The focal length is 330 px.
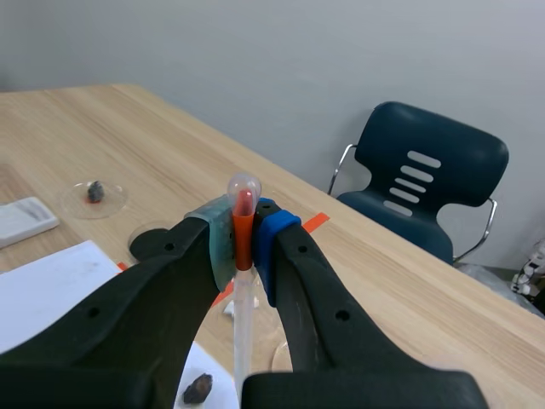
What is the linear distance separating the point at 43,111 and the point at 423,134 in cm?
101.4

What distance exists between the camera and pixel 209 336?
0.358 m

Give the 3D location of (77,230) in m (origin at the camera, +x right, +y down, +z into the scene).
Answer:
(-0.266, 0.037, 0.437)

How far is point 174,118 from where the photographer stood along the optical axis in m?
0.778

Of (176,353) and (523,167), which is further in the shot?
(523,167)

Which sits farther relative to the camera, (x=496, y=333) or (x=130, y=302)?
(x=496, y=333)

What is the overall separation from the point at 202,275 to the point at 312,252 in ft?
0.103

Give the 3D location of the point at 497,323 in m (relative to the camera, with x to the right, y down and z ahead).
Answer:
(0.315, 0.173, 0.471)

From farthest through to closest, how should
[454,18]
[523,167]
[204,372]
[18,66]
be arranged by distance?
1. [523,167]
2. [18,66]
3. [454,18]
4. [204,372]

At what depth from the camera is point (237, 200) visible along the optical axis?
95mm

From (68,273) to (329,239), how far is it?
1.193ft

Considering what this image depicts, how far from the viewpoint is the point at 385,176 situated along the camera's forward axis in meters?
1.161

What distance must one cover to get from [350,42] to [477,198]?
633 millimetres

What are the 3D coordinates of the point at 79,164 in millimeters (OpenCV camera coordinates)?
(-334, -64, 556)

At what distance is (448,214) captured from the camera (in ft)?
4.675

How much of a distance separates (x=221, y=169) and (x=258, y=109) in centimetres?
57.2

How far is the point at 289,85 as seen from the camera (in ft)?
3.598

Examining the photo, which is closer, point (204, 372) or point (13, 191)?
point (204, 372)

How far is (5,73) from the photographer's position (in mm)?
1110

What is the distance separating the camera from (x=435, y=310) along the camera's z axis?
1.521 feet

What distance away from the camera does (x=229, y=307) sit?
38.5cm

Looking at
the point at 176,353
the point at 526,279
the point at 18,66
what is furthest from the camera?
the point at 526,279

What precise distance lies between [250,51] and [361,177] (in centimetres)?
59.2
